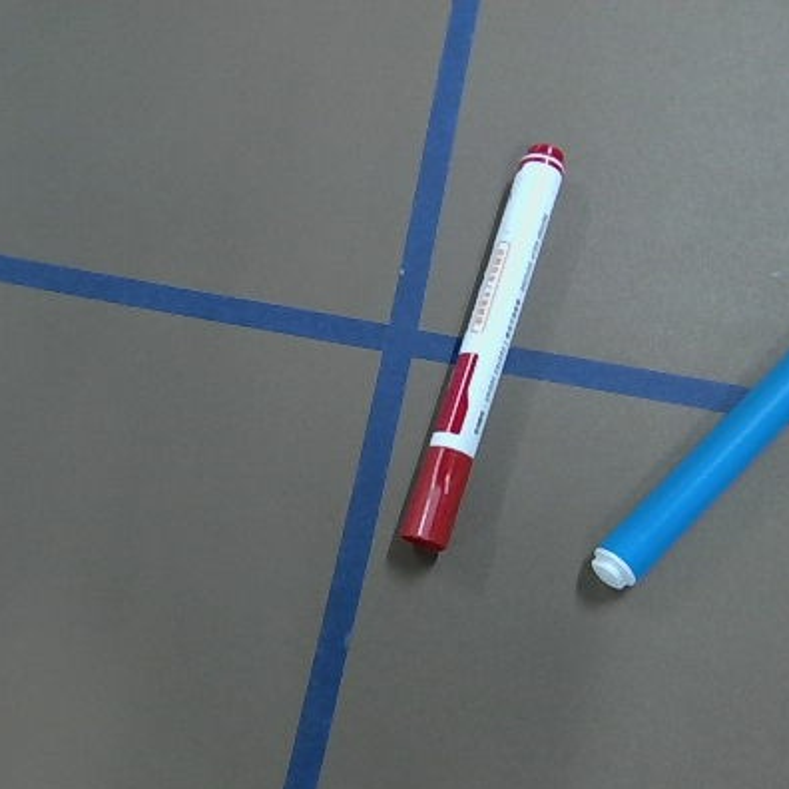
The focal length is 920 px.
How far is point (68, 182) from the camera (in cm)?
34.0
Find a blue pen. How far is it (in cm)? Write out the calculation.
Location: (748, 429)
Edge pixels: (730, 412), (766, 446)
Span in pixels = √((766 − 730)² + (446 − 412)²) = 50 px
Physical span ≈ 1.5 cm
Depth = focal length × physical span ÷ span in pixels = 920 × 1.5 ÷ 50 = 27.6 cm
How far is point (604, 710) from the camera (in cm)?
28.0
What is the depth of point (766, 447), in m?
0.288
